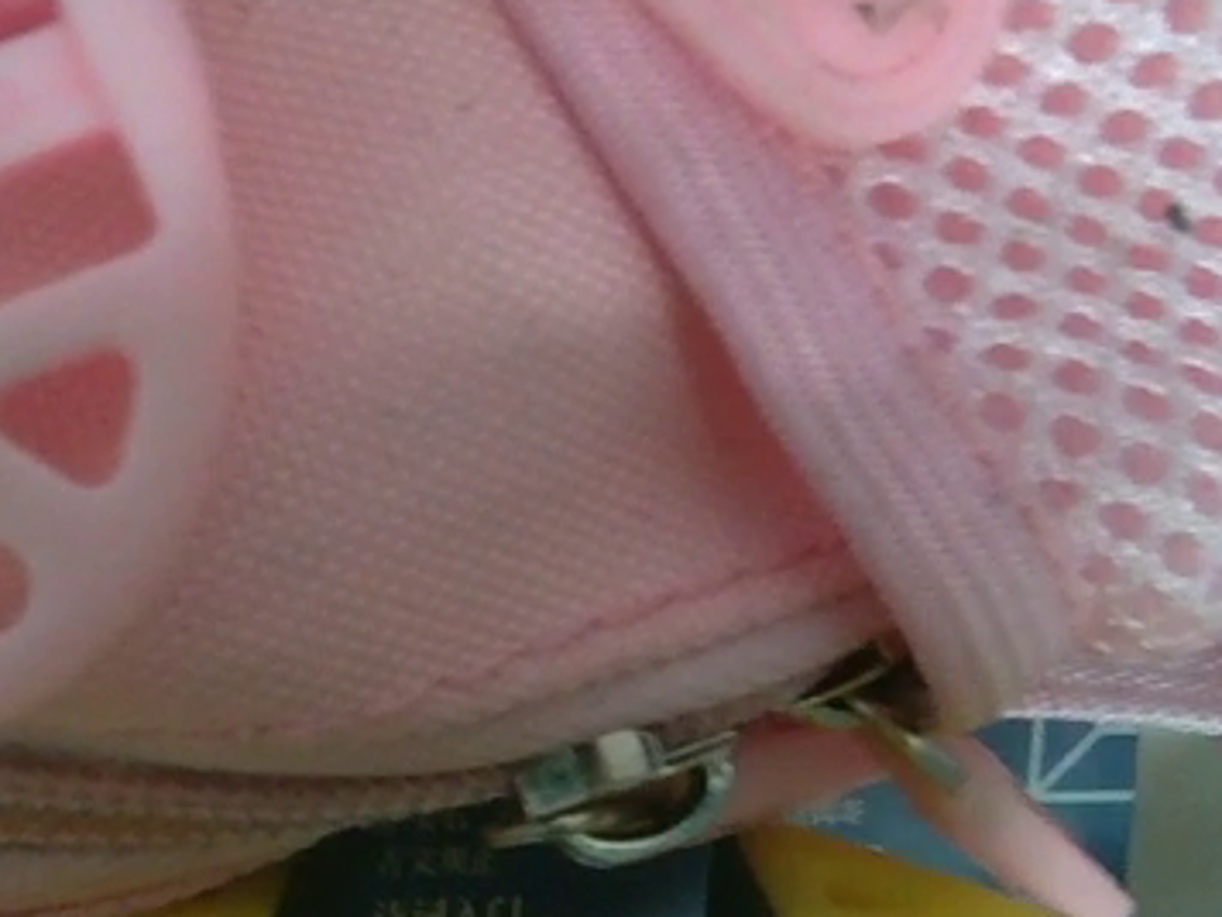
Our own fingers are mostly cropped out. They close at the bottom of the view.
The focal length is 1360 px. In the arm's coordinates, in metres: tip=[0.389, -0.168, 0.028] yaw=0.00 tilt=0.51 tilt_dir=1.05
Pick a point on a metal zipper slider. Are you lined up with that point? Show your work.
Metal zipper slider: pixel (629, 788)
Spot straight below the gripper: (497, 839)
Gap right in the image: about 0.002 m
Gap up in the image: about 0.011 m
Image right, in the arm's axes = (cos(yaw), sin(yaw)) = (cos(0.00), sin(0.00)) = (1.000, 0.000)
Image up, in the arm's axes = (-sin(yaw), cos(yaw)) = (0.000, 1.000)
Move = gap right * image right + gap up * image up = 0.002 * (1.000, 0.000) + 0.011 * (0.000, 1.000) = (0.002, 0.011) m
New position = tip + move = (0.389, -0.168) + (0.002, 0.011) = (0.391, -0.157) m
Length of the move = sqrt(0.002^2 + 0.011^2) = 0.011 m
Lined up (within 0.02 m)? 0.011 < 0.02, so yes
